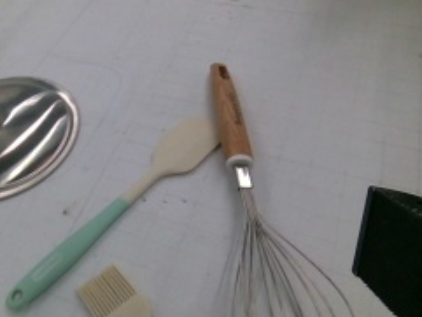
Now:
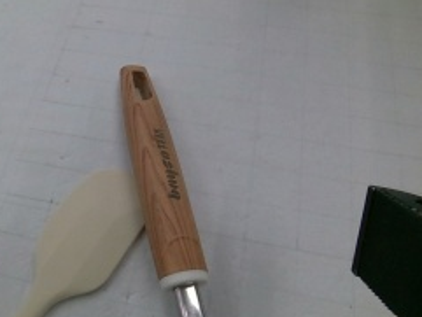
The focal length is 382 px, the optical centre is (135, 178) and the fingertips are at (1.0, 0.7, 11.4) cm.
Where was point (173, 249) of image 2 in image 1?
[235, 145]
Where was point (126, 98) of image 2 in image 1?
[213, 79]
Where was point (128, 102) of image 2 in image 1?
[214, 80]
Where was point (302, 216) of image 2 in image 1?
[316, 149]
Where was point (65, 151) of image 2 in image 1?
[173, 106]
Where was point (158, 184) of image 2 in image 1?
[229, 117]
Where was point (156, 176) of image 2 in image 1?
[229, 113]
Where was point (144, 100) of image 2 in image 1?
[224, 80]
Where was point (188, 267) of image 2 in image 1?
[243, 153]
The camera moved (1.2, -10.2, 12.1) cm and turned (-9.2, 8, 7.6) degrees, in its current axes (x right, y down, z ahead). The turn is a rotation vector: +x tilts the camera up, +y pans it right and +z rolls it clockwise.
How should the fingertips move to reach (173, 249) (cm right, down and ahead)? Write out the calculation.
Match in image 1: (235, 145)
Lens distortion: small
With the camera's turn undone = (235, 145) rotated by (9.2, -8, -7.6) degrees = (173, 74)
Shift in y = 74 − 249 = -175 px
Pixels from centre = 74 − 178 = -104 px
Depth = (focal length × move down − pixels from centre × move ahead) ÷ shift = (382 × (-10.2) − (-104) × 12.1) ÷ (-175) = (-3896.4 − (-1258.4)) ÷ (-175) = -2638 ÷ (-175) = 15.1 cm
Right of the camera = (x − centre x) × depth ÷ focal length = (173 − 135) × 15.1 ÷ 382 = 1.5 cm
Down from the camera = (y − centre y) × depth ÷ focal length = (249 − 178) × 15.1 ÷ 382 = 2.8 cm
Offset = (right, down, depth) − fingertips = (1.5, 2.8, 15.1) − (1.0, 0.7, 11.4) = (0.5, 2.1, 3.7) cm
Between the fingers? no
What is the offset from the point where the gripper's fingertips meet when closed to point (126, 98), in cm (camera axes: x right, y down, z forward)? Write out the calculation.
Match in image 1: (213, 79)
Lens distortion: small
With the camera's turn undone = (213, 79) rotated by (9.2, -8, -7.6) degrees = (143, 6)
Shift in y = 6 − 98 = -92 px
Pixels from centre = 6 − 178 = -172 px
Depth = (focal length × move down − pixels from centre × move ahead) ÷ shift = (382 × (-10.2) − (-172) × 12.1) ÷ (-92) = (-3896.4 − (-2081.2)) ÷ (-92) = -1815.2 ÷ (-92) = 19.7 cm
Right of the camera = (x − centre x) × depth ÷ focal length = (126 − 135) × 19.7 ÷ 382 = -0.5 cm
Down from the camera = (y − centre y) × depth ÷ focal length = (98 − 178) × 19.7 ÷ 382 = -4.1 cm
Offset = (right, down, depth) − fingertips = (-0.5, -4.1, 19.7) − (1.0, 0.7, 11.4) = (-1.5, -4.8, 8.3) cm
Between the fingers? no
